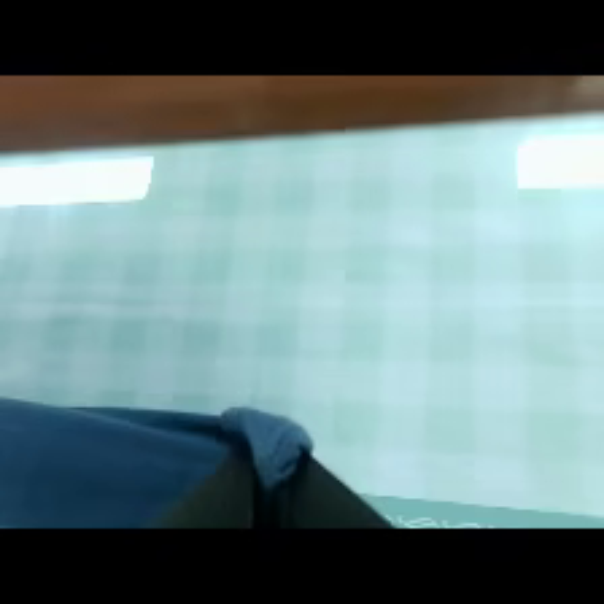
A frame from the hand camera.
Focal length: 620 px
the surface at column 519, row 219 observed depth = 0.573 m
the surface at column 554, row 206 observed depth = 0.569 m
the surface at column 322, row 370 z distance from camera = 0.564 m
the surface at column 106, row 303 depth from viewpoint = 0.650 m
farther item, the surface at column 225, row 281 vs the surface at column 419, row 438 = The surface at column 225, row 281
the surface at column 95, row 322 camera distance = 0.647 m
